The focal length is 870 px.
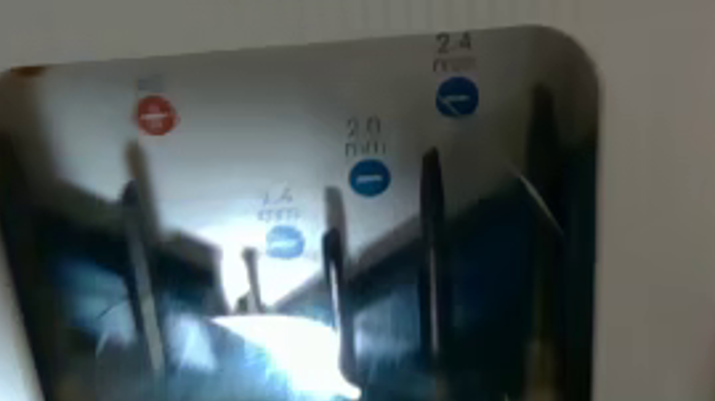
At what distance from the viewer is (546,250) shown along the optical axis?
3.28 inches

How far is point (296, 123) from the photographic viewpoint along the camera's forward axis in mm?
81

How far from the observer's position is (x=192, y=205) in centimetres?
8.3

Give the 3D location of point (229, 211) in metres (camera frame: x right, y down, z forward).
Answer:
(-0.012, 0.001, 0.084)

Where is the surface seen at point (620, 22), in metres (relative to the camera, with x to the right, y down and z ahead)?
(0.019, -0.013, 0.063)

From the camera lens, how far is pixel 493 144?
82mm

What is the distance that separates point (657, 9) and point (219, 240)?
0.149 ft

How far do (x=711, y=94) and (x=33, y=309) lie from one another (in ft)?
0.20

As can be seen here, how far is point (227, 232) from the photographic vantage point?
84mm

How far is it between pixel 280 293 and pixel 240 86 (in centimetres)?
2.1

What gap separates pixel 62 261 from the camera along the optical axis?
82mm

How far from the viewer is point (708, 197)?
69 mm

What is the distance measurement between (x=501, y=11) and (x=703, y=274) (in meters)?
0.03

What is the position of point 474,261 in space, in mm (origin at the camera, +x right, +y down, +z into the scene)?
(11, 6, 84)

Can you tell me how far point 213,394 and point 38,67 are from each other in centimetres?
3.5

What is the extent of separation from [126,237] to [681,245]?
5.0 cm

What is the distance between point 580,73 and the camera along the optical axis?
0.07 m

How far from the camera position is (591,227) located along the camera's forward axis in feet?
0.23
